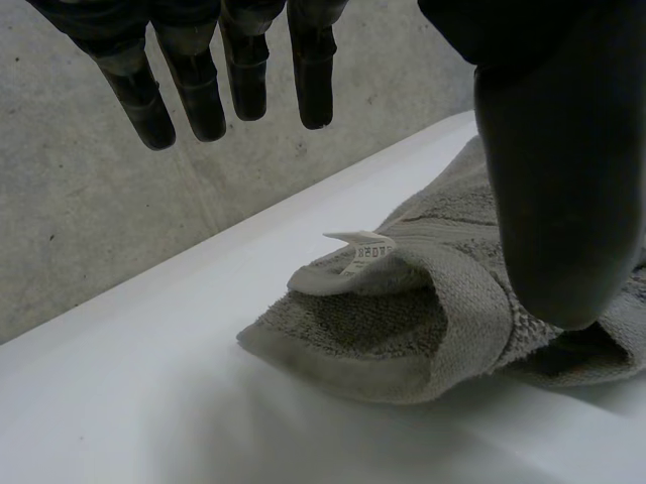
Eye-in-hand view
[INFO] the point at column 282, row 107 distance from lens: 71.1 centimetres
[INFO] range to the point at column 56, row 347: 44.1 centimetres
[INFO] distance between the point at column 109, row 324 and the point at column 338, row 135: 53.0 centimetres
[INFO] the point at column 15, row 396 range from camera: 36.2 centimetres
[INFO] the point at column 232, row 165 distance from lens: 66.7 centimetres
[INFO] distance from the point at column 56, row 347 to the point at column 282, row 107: 50.6 centimetres
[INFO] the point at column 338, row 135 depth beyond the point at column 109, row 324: 33.4 centimetres
